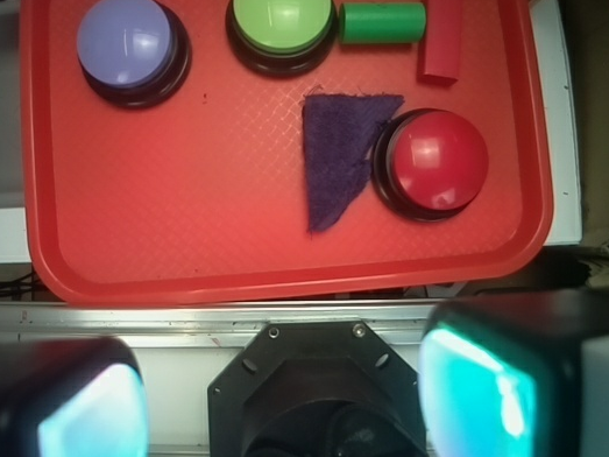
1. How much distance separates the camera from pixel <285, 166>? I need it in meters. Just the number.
0.305
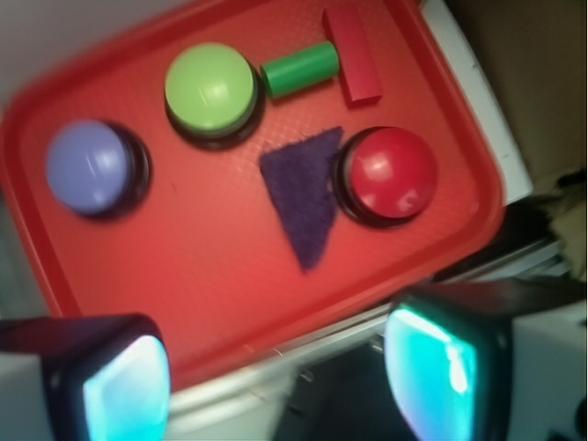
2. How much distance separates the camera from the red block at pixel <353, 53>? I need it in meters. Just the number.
0.258
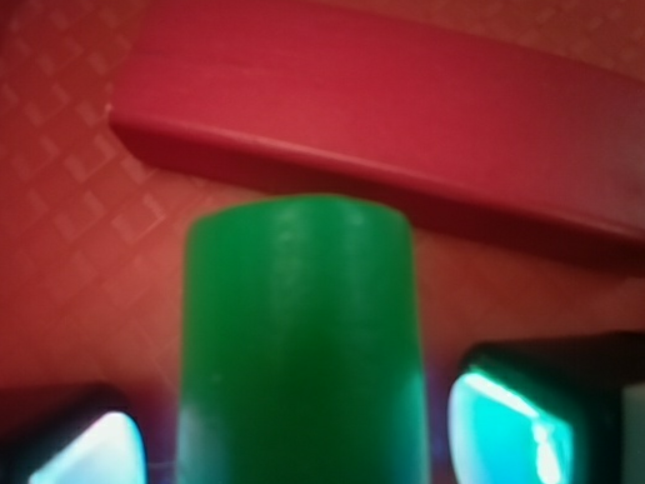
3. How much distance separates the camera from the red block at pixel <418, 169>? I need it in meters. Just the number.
0.061
